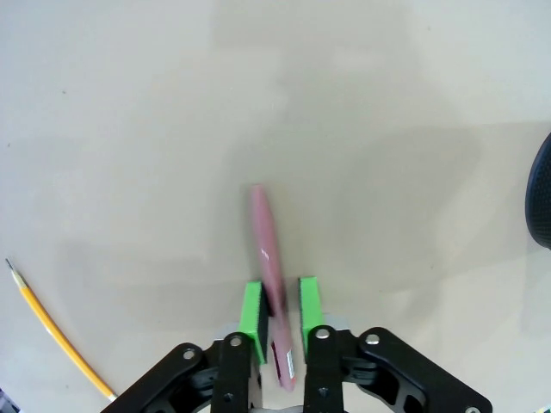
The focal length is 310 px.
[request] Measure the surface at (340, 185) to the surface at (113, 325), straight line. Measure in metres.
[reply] 0.170 metres
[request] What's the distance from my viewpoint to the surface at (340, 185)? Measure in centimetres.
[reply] 13.4 centimetres
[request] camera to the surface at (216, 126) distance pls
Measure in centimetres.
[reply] 12.7 centimetres
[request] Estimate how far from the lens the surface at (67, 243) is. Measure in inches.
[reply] 6.2 inches
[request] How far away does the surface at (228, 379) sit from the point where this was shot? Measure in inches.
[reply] 3.4 inches
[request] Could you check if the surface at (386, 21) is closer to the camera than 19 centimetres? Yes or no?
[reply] Yes
